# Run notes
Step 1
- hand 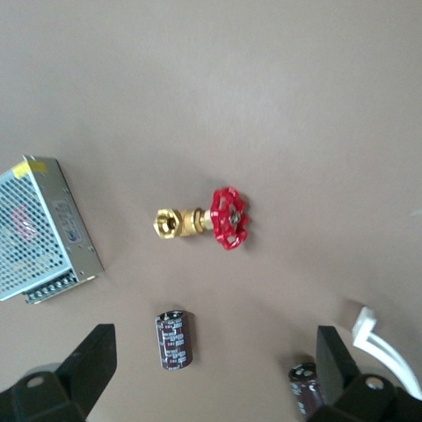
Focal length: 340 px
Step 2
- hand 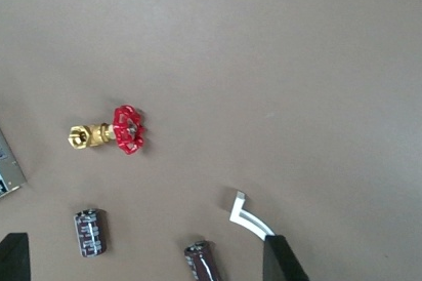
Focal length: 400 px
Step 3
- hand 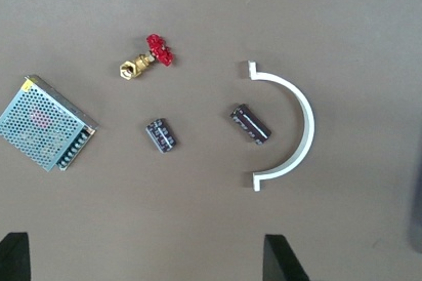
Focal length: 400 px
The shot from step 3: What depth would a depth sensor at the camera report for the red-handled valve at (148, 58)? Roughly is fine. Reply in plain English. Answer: About 580mm.
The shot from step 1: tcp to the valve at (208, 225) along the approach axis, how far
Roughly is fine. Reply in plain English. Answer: Close to 124mm.
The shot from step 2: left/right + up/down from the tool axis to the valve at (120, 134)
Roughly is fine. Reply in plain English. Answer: The move is 41mm left and 13mm up.
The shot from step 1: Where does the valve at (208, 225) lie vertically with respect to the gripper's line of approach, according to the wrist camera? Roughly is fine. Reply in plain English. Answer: Offset is 43mm up.
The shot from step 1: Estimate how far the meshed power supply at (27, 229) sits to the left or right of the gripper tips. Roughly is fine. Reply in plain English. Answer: That's 191mm left.
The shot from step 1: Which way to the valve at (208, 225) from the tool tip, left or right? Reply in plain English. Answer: Hmm, left.
